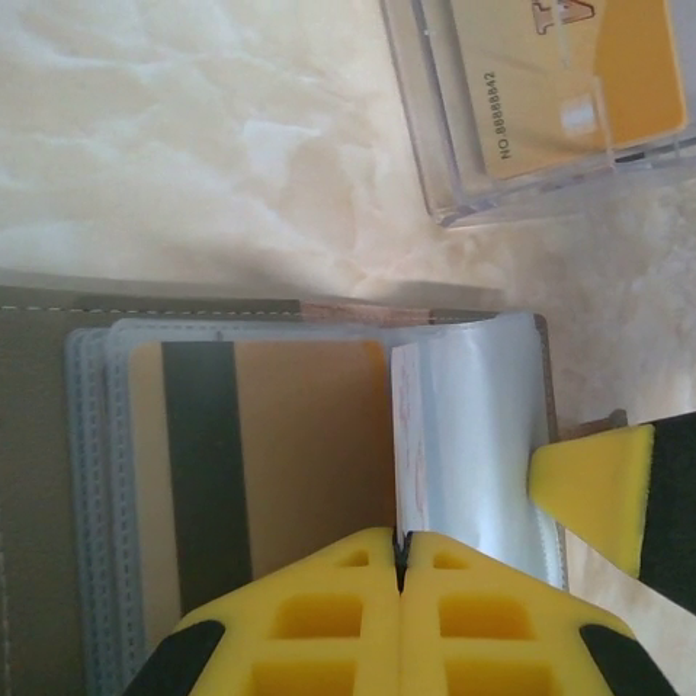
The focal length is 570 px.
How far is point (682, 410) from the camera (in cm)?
29.1
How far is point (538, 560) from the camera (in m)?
0.167
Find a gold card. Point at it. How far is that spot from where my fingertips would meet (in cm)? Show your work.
Where the fingertips would meet: at (402, 562), depth ≈ 9.4 cm
Gold card: at (549, 79), depth ≈ 15.8 cm
Ahead = object depth - fingertip depth = 15.8 - 9.4 = 6.4 cm
Right of the fingertips ≈ 4.2 cm
Down from the fingertips ≈ -11.1 cm
Straight-line distance = sqrt(ahead^2 + right^2 + down^2) = sqrt(6.4^2 + 4.2^2 + (-11.1)^2) = 13.5 cm
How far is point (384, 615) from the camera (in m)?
0.065
